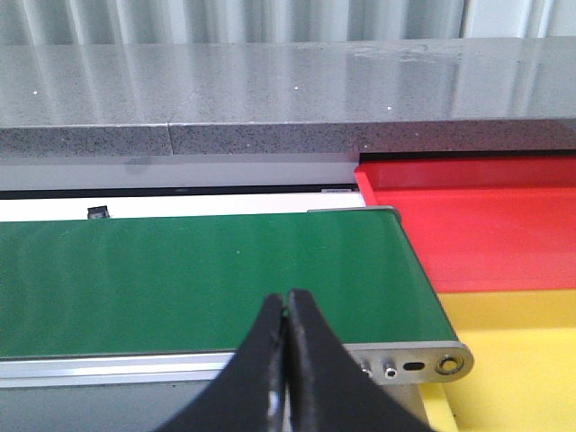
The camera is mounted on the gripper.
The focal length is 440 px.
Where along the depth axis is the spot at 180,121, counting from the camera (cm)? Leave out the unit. 51.3
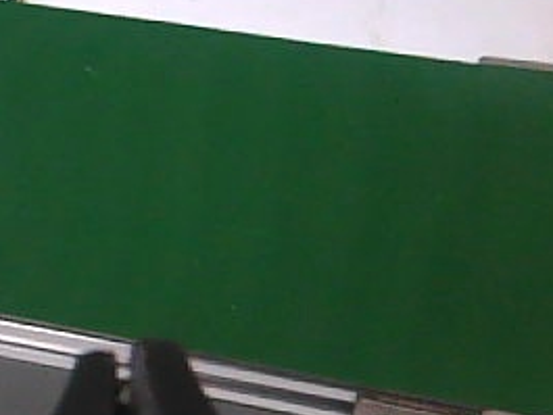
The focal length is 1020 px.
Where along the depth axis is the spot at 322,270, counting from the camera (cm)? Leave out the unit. 33.1
